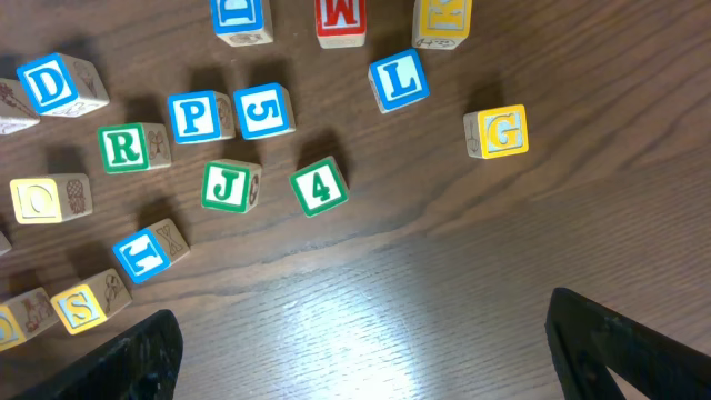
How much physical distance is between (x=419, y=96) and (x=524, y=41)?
9.3 cm

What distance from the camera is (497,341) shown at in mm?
283

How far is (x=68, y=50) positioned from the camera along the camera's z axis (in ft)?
0.814

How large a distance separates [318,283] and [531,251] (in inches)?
6.42

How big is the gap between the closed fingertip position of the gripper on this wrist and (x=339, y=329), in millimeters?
199

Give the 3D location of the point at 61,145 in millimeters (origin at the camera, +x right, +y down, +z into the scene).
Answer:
(-210, -38, 258)

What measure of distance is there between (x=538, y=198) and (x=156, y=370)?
0.853 feet

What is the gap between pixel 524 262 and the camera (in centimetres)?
27.2

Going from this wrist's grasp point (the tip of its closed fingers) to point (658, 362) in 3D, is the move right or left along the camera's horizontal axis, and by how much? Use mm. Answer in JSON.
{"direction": "right", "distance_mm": 52}

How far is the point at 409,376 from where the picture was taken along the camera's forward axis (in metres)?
0.288

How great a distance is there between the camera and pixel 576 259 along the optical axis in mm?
271

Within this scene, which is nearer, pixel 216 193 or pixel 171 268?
pixel 216 193

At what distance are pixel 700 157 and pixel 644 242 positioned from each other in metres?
0.071

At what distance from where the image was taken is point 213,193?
233 millimetres

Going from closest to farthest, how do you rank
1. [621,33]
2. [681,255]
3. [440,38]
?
1. [440,38]
2. [621,33]
3. [681,255]

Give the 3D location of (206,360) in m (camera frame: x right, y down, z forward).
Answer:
(-0.116, 0.130, 0.286)

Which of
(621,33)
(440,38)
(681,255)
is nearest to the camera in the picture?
(440,38)

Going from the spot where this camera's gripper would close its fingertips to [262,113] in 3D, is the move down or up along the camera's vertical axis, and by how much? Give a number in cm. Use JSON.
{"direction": "up", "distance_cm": 8.7}

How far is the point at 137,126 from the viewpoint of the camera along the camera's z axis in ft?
0.743

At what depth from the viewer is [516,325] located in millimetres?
280

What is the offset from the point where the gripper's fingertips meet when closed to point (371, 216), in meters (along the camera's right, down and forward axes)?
(0.015, -0.022, 0.172)

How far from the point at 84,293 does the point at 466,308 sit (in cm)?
27.4

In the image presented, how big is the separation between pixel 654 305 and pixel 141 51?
42.5cm

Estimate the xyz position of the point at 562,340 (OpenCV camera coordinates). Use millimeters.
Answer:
(52, 35, 88)

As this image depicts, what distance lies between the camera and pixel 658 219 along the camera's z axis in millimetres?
266

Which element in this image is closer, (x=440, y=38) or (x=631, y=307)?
(x=440, y=38)
